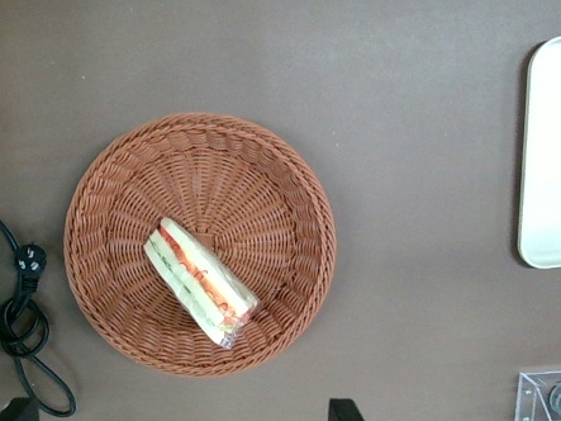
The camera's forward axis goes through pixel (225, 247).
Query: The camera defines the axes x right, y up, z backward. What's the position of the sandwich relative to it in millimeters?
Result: (-5, -55, -481)
